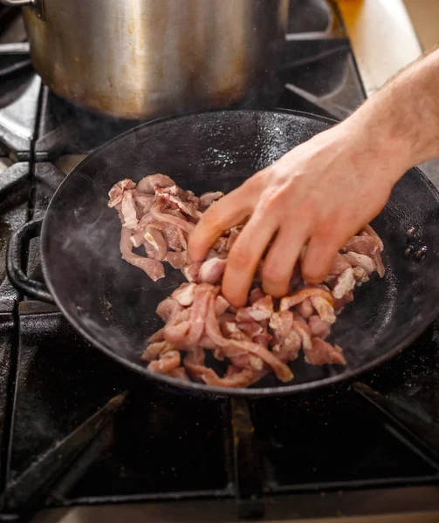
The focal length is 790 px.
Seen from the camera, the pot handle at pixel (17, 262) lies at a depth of 65.0 cm.
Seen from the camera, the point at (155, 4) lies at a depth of 70.3 cm.
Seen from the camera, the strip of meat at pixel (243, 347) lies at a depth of 63.9 cm.
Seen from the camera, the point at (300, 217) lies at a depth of 61.5 cm.
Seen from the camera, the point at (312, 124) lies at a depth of 77.1 cm.
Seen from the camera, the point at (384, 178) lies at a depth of 61.6 cm.
